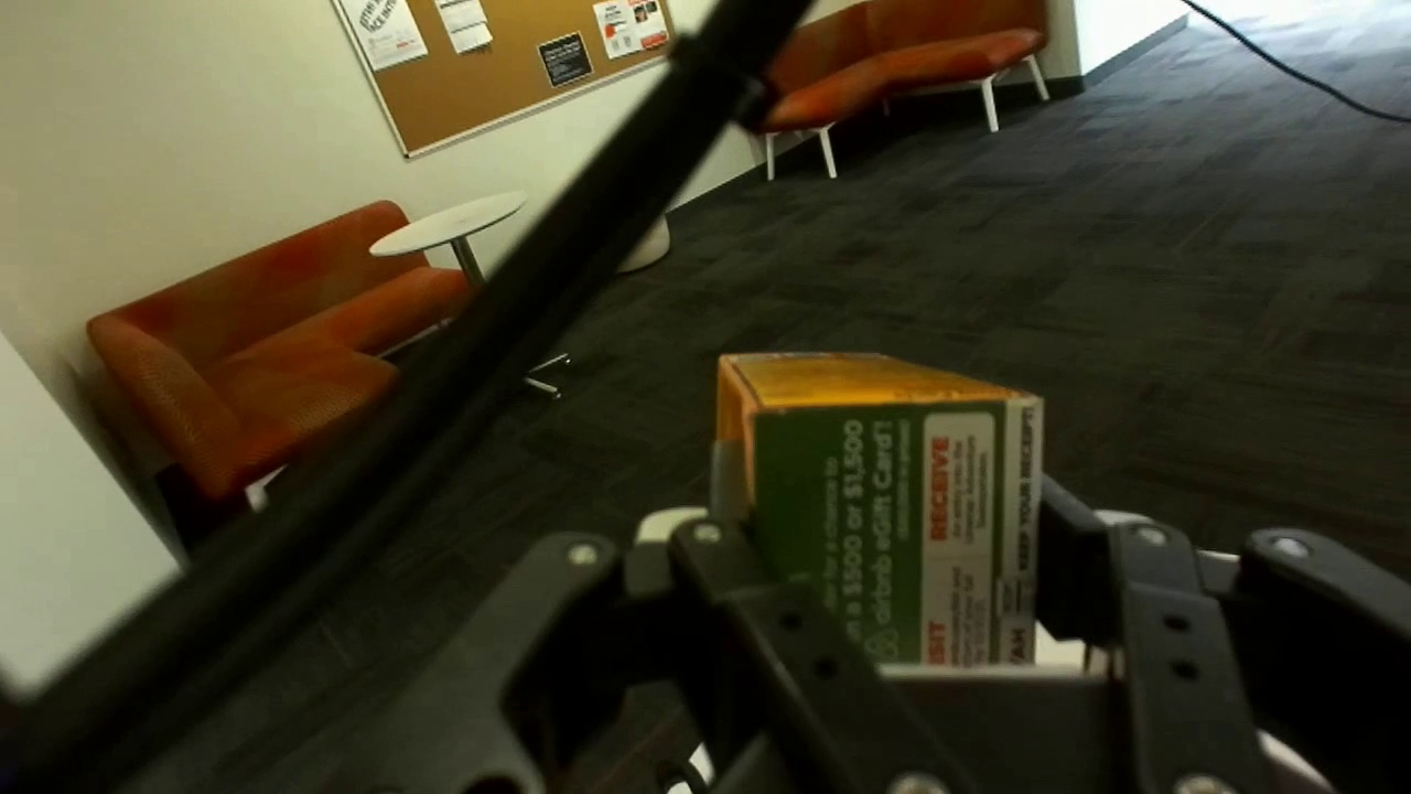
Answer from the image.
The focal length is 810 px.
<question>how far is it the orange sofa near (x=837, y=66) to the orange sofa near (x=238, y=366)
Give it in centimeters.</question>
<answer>408.4</answer>
